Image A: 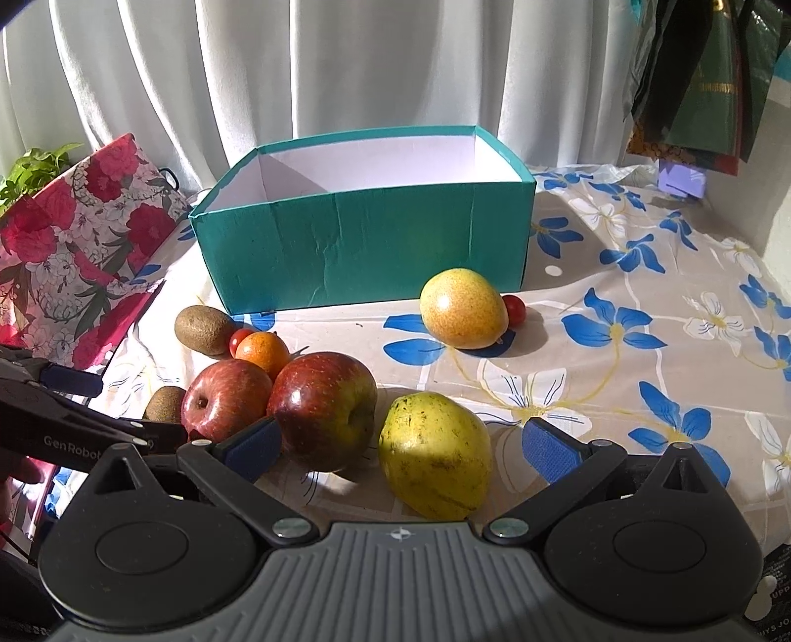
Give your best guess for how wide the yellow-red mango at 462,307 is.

7 centimetres

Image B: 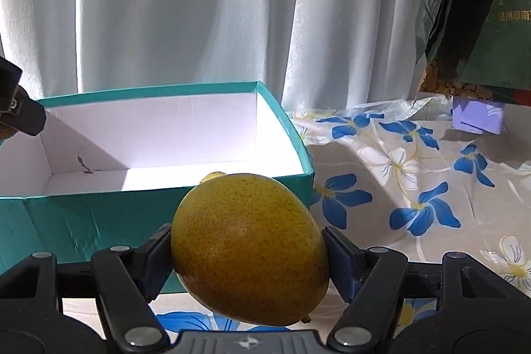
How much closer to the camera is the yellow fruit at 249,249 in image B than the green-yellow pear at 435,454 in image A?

6 centimetres

